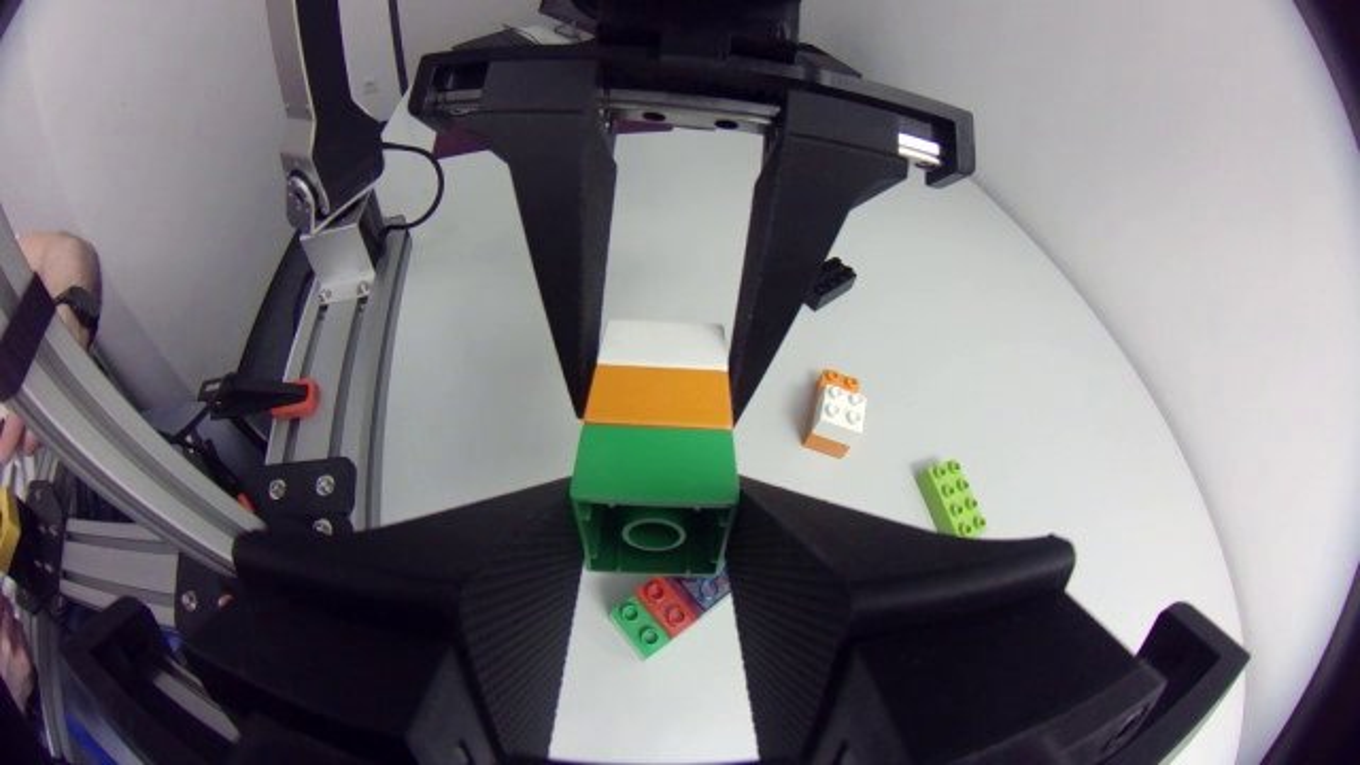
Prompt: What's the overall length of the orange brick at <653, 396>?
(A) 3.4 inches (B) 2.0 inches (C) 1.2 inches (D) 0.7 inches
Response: C

